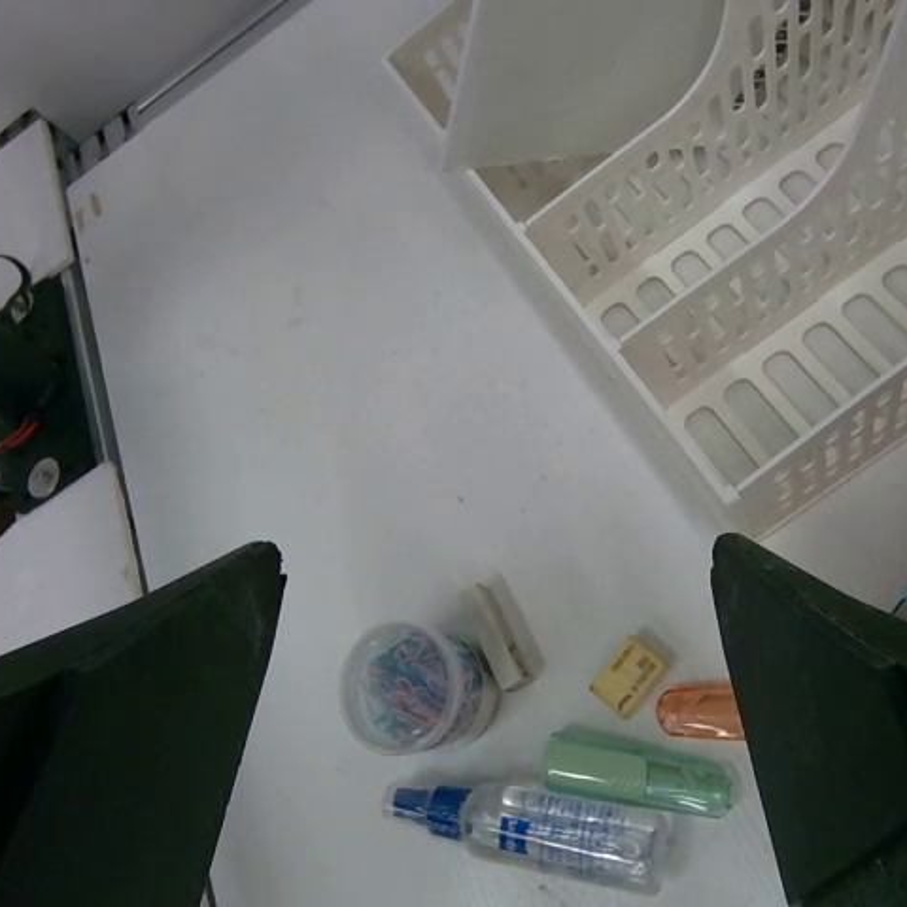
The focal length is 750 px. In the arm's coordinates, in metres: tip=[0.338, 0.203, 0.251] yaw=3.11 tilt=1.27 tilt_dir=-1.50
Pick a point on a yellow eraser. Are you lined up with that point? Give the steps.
Yellow eraser: at (637, 669)
Spot straight below the gripper: (665, 668)
Offset right in the picture ≈ -0.012 m
Offset up in the picture ≈ 0.000 m
Picture right, in the arm's axes = (cos(yaw), sin(yaw)) = (cos(3.11), sin(3.11)) = (-1.000, 0.032)
Picture up, in the arm's axes = (-sin(yaw), cos(yaw)) = (-0.032, -1.000)
Move = offset right × picture right + offset up × picture up = -0.012 × (-1.000, 0.032) + 0.000 × (-0.032, -1.000) = (0.012, 0.000) m
Goal = tip + move = (0.338, 0.203) + (0.012, 0.000) = (0.350, 0.203) m
Distance to move = √(0.012² + 0.000²) = 0.012 m
Lined up (within 0.02 m)? 0.012 < 0.02, so yes
